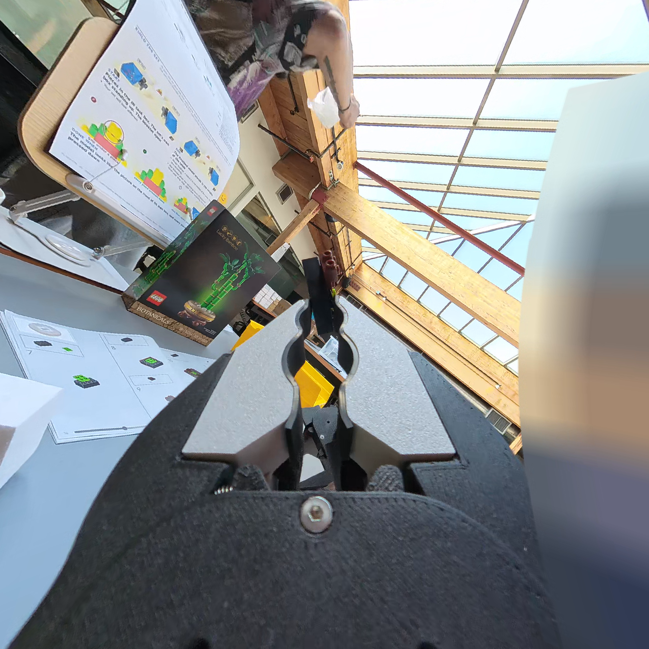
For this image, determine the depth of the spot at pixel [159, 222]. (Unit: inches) roughly 20.5 in
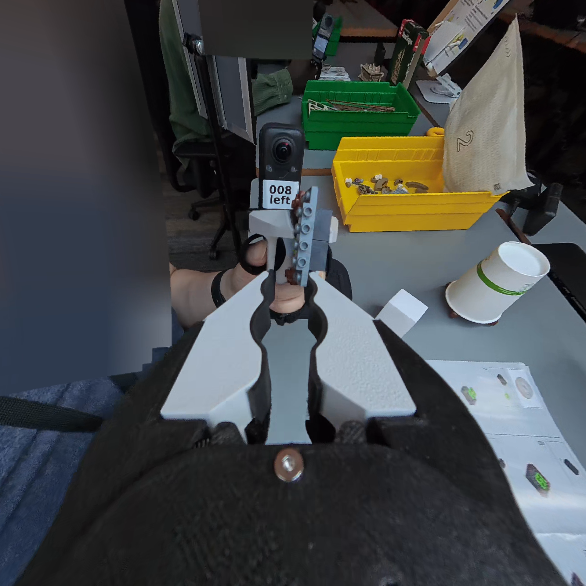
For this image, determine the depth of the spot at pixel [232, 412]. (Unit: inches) roughly 2.6 in
